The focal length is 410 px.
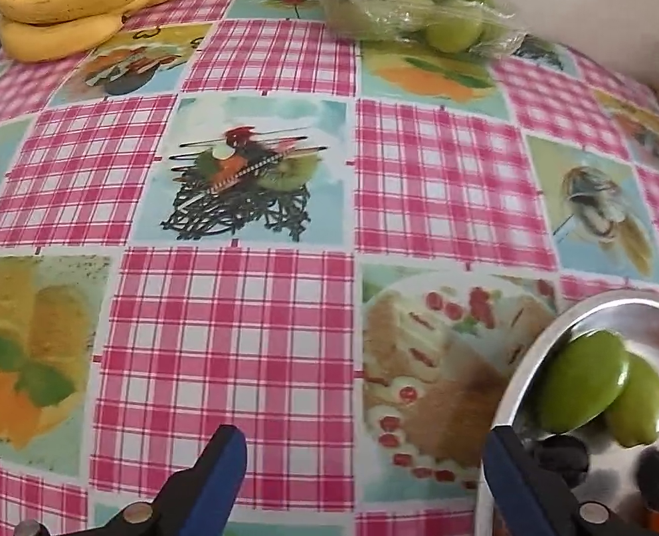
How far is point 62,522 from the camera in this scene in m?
0.133

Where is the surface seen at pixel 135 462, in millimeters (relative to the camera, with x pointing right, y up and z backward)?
(-89, -83, -153)

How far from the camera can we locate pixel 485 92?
11.47 inches

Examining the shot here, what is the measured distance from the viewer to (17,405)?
0.157m

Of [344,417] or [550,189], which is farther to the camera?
[550,189]

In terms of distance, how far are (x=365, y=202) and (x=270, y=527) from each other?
174mm

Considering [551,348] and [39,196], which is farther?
[39,196]

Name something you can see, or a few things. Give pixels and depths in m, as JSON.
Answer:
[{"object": "bowl", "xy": [617, 302], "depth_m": 0.175}]

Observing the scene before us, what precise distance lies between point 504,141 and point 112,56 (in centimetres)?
33.3

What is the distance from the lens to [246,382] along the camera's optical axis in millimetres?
176

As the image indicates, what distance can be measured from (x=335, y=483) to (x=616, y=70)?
0.555 meters

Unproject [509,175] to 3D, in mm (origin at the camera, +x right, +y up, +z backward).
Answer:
(119, 66, -251)

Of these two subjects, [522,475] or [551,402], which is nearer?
[522,475]

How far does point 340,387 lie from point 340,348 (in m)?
0.019

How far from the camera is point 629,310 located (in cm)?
17.8

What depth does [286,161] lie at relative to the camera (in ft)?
0.780

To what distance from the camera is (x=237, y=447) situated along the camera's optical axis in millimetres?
99

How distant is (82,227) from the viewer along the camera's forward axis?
207 millimetres
